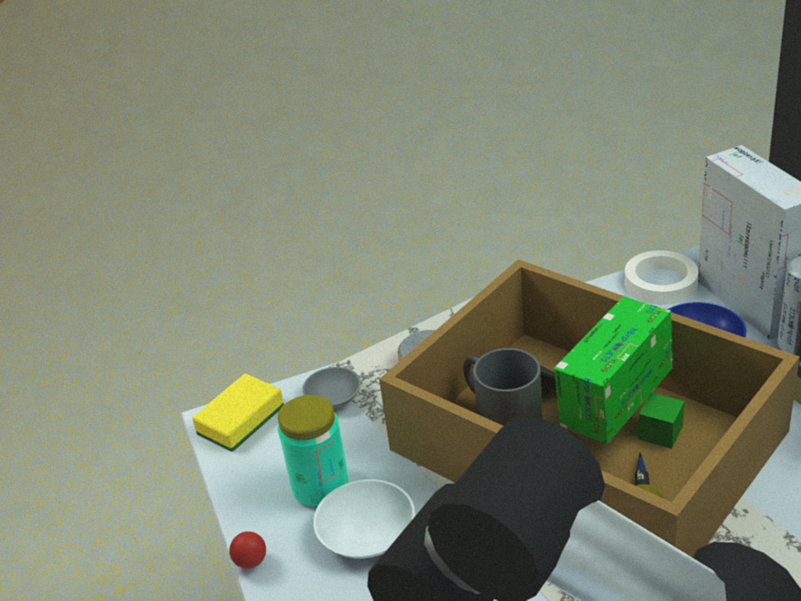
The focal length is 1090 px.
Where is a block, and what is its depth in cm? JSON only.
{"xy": [661, 420], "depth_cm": 133.0}
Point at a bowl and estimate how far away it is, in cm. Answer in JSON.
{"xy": [333, 385], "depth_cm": 151.2}
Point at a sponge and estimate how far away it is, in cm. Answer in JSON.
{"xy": [238, 412], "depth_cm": 144.6}
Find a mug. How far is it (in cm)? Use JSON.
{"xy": [505, 376], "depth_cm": 141.8}
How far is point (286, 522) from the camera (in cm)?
132.2
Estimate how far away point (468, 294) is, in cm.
273.7
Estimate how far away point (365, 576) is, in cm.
124.2
